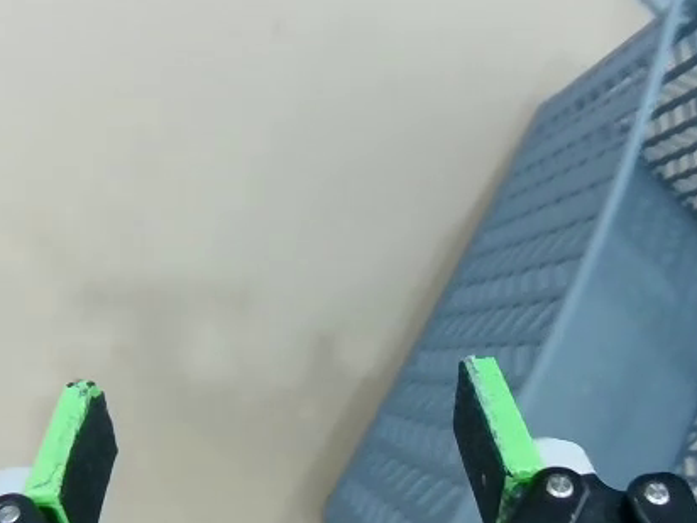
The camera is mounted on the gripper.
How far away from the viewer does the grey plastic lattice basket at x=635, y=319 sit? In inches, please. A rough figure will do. around 14 inches
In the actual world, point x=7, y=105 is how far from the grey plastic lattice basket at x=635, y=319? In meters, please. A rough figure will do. around 0.36 meters
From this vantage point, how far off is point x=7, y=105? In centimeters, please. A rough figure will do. around 25 centimeters
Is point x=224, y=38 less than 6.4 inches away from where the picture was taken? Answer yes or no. no
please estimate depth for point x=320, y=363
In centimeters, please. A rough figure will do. around 29 centimeters
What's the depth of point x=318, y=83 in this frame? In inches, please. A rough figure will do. around 12 inches
